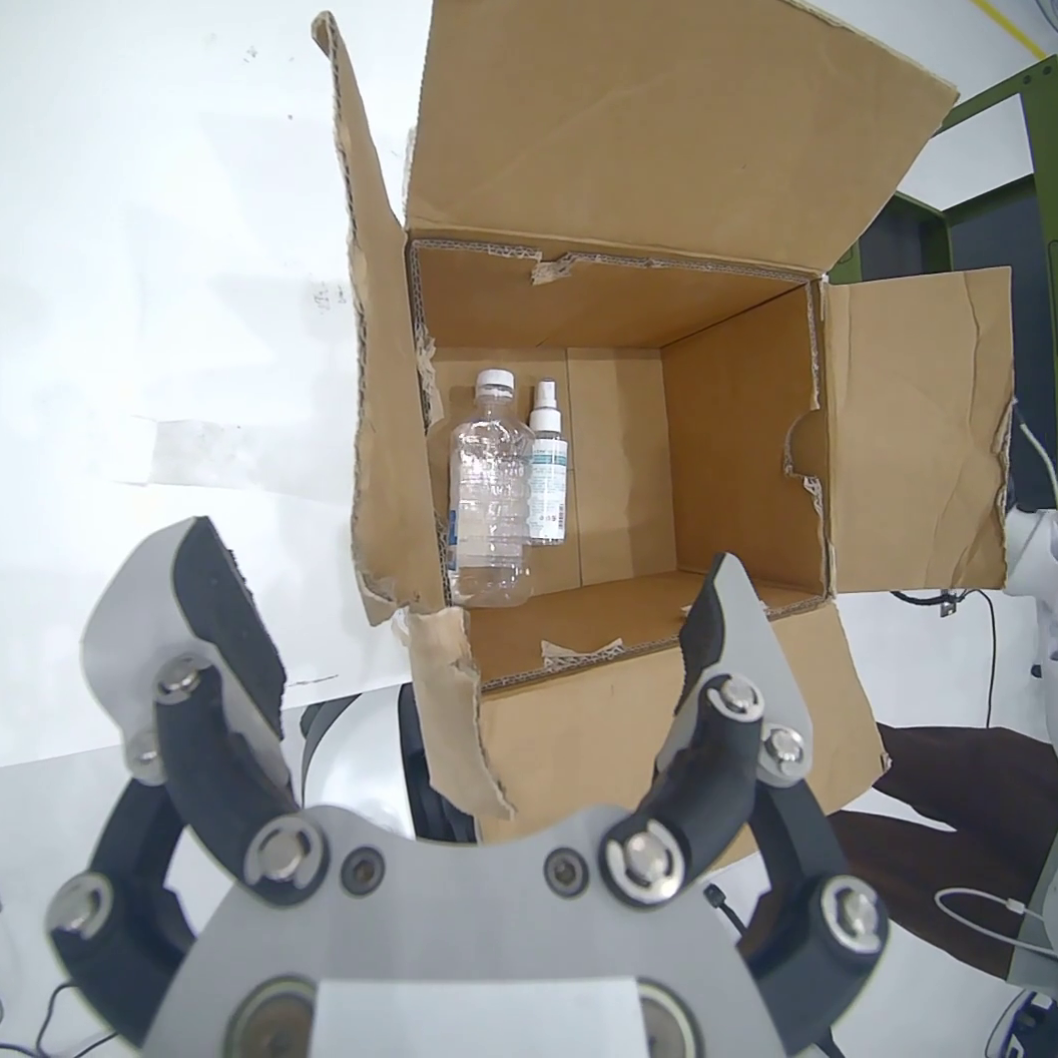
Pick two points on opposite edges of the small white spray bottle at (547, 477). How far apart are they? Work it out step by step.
Physical size ≈ 13.9 cm
Opposite edges: (547, 544), (549, 379)
Size in pixels = √((549 − 547)² + (544 − 379)²) = 165 px
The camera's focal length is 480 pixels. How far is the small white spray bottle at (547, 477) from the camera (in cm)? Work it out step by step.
Depth = focal length × physical size ÷ size in pixels = 480 × 13.9 ÷ 165 = 40.4 cm
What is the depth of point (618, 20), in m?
0.172
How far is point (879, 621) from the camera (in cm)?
161.2
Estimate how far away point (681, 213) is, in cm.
26.1
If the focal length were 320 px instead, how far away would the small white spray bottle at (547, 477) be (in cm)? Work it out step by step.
Depth = focal length × physical size ÷ size in pixels = 320 × 13.9 ÷ 165 = 27.0 cm
